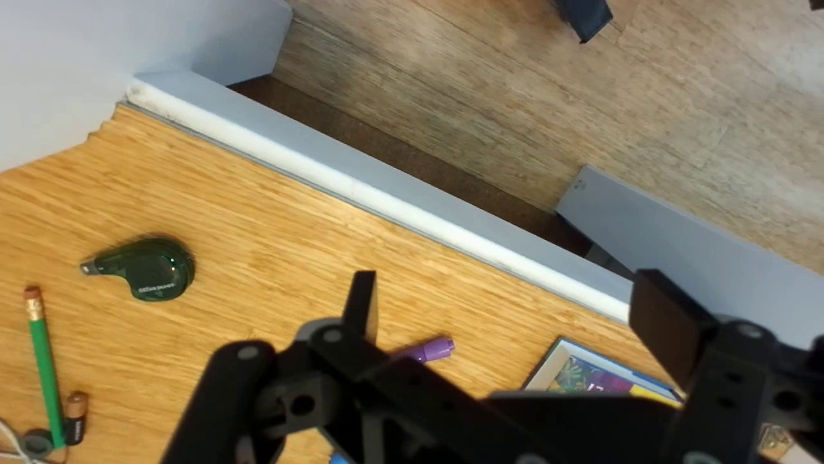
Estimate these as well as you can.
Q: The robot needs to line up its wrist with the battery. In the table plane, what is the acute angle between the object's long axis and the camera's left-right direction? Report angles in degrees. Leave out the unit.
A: 77
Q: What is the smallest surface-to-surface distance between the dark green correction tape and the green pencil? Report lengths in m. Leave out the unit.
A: 0.042
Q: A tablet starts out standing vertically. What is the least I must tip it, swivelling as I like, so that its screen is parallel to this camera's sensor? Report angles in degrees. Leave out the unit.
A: 67
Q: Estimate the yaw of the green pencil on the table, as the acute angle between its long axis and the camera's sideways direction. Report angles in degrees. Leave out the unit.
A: 82
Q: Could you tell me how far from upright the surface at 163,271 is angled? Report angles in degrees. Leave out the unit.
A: 81
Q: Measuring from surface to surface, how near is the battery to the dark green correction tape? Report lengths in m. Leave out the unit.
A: 0.123
